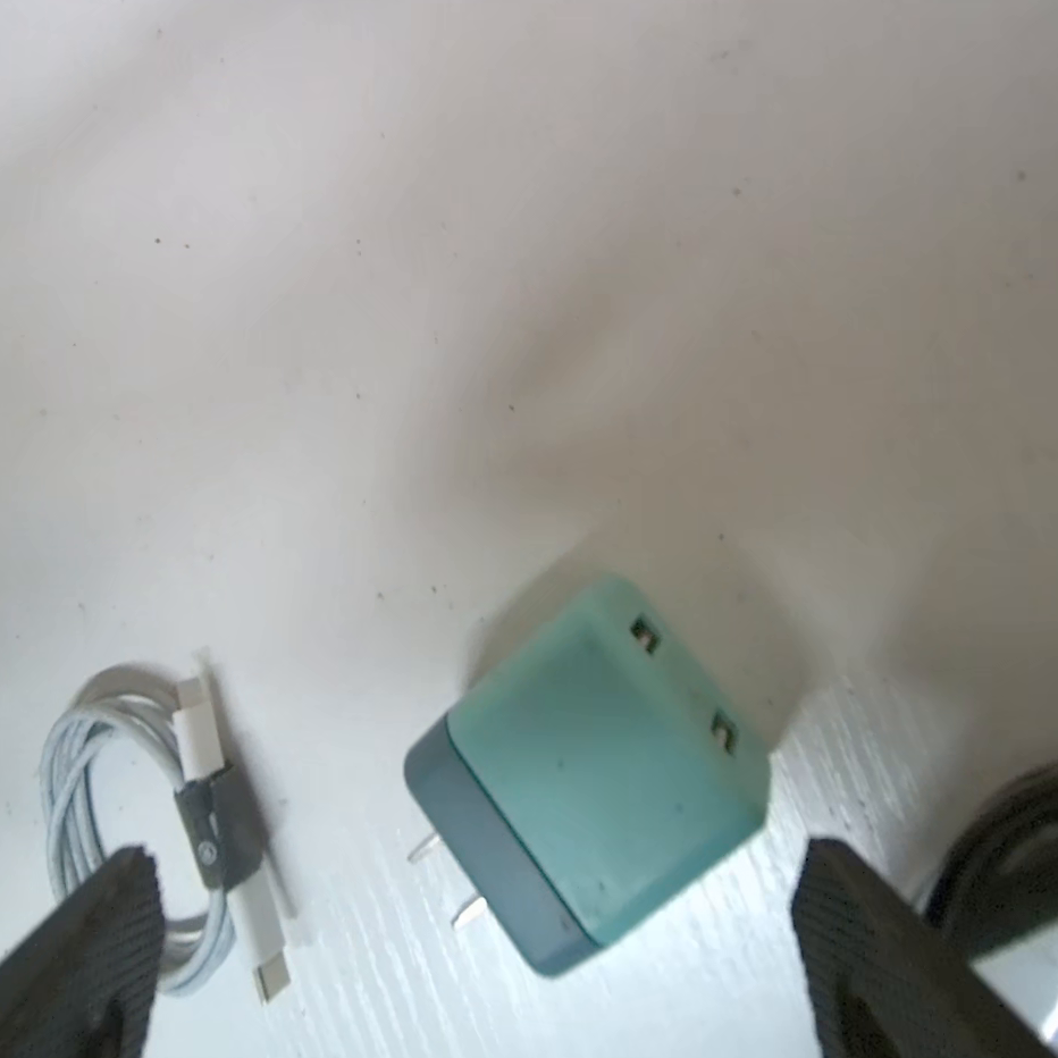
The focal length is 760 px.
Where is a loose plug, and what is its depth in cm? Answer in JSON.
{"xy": [588, 771], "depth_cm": 11.9}
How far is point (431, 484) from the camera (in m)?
0.154
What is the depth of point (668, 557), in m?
0.136
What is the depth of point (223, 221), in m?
0.171
